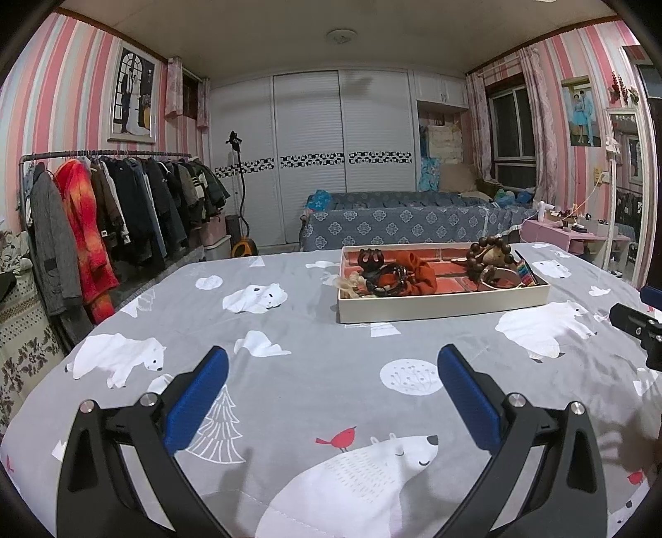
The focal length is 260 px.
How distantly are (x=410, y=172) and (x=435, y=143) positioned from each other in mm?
653

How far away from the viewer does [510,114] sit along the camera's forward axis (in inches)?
87.61

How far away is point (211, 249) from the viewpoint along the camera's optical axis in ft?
8.506

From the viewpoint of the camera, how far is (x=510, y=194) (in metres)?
2.353

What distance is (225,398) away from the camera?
0.658 ft

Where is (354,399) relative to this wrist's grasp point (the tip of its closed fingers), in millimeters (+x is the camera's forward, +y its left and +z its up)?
(68, -20, -75)

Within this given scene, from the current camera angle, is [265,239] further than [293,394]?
Yes

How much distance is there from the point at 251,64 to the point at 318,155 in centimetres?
171.3

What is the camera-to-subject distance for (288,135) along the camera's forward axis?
3.101 m

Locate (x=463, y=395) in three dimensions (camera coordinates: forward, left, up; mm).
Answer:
(75, -47, -44)

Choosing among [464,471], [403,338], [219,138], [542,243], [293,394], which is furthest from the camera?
[219,138]

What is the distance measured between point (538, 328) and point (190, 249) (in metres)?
2.558

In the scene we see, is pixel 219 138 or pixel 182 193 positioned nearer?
pixel 182 193

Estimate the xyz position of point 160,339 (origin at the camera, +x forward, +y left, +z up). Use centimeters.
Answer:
(28.4, 23.5, -9.3)

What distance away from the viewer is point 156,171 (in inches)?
55.12

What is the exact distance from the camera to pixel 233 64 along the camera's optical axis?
92.91 inches

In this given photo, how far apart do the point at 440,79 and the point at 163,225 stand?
3.995m

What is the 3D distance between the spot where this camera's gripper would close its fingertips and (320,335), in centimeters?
17.0

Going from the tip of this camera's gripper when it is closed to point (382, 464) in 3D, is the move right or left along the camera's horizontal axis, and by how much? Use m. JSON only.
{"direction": "right", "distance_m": 0.035}

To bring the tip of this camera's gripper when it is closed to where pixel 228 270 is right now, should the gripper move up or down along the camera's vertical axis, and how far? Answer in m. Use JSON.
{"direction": "up", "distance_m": 0.039}

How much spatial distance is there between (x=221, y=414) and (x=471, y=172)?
4.029m

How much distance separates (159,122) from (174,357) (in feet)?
9.356

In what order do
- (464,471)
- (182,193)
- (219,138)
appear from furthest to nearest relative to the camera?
(219,138) → (182,193) → (464,471)

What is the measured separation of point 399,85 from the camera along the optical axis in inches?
111.02

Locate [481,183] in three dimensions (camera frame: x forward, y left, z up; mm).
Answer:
(2980, -2115, 1238)

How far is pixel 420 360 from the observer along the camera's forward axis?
0.238 m
